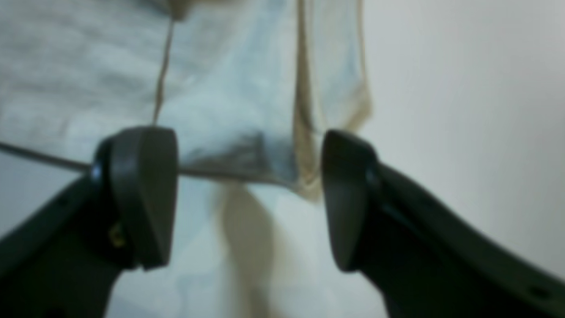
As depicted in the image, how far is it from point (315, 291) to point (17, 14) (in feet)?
0.574

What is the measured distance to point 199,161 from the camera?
0.139 meters

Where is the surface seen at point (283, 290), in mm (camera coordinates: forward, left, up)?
(159, 0, -63)

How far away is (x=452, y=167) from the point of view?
158mm

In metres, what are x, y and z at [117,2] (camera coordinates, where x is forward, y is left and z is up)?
(0.128, 0.064, 0.061)

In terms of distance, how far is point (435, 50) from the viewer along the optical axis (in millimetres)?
148

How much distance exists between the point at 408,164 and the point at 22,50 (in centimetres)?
16.8

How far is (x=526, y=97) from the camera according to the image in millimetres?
156

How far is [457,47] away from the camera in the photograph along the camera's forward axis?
0.149 meters

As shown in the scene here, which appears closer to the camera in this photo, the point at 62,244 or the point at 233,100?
the point at 62,244

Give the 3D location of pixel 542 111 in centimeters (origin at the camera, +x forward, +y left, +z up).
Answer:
(15.8, -11.2, 2.0)

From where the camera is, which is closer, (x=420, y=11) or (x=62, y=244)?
(x=62, y=244)

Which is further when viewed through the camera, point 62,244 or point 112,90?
point 112,90

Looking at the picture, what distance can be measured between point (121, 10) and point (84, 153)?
0.060 meters

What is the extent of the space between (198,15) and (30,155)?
0.093 m

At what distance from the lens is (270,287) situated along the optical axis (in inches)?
6.22

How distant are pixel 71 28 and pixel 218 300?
13.5 centimetres

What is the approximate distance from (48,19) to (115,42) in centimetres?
2.7

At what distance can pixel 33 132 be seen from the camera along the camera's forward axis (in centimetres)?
13.2

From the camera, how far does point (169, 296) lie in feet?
0.500

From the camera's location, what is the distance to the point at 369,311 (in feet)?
0.546
